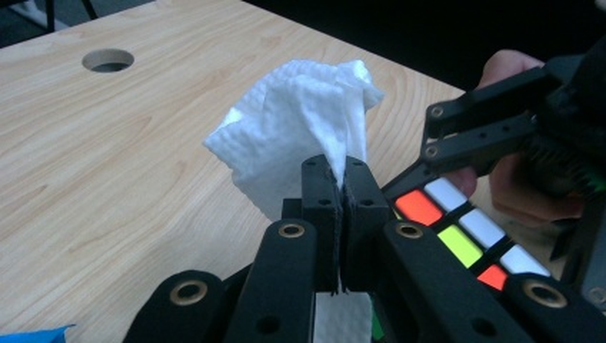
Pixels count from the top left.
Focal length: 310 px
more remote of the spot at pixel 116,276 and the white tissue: The spot at pixel 116,276
